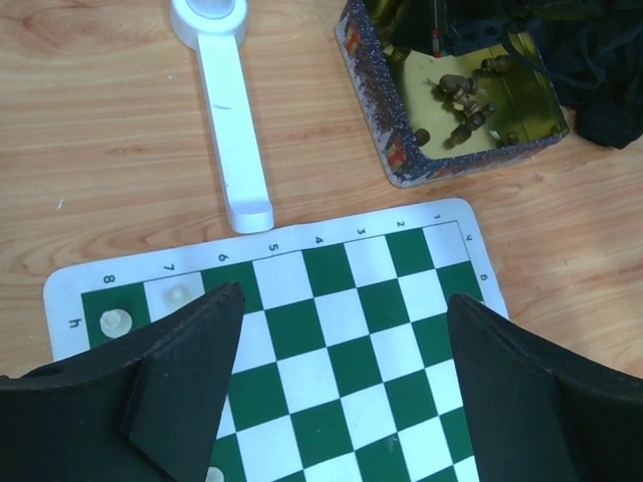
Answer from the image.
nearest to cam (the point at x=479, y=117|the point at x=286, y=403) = the point at x=286, y=403
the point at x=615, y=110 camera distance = 42.8 centimeters
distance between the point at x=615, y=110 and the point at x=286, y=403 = 42.9 centimeters
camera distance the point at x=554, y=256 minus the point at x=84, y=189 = 10.1 centimeters
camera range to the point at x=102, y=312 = 28.4 centimeters
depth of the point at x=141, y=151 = 32.0 centimeters
